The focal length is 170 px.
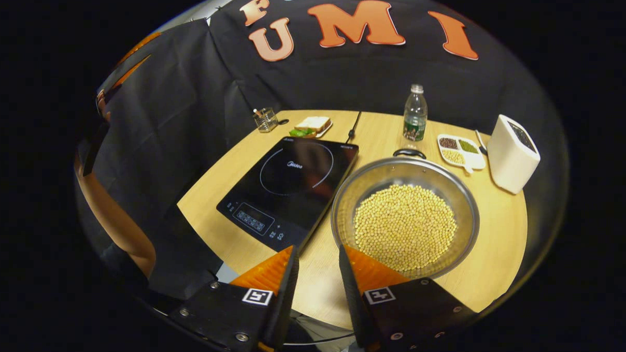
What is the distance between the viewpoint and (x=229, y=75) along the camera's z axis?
2.498ft

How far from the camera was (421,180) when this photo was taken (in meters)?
0.32

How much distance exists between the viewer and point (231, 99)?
0.87 m

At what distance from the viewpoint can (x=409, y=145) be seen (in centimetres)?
41.4

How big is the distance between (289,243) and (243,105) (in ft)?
3.15

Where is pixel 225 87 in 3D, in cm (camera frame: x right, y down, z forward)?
(-52.5, -62.1, 80.8)

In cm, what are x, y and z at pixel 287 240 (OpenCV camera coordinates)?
(-4.6, 13.0, 28.1)

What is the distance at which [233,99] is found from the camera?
866 millimetres

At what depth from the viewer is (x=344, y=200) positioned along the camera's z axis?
0.30 meters

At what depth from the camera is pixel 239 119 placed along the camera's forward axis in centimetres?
96.0

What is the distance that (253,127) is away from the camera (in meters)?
1.00

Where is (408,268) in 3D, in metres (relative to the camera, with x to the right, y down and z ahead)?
(0.160, 0.171, 0.211)

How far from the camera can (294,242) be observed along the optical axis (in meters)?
0.28
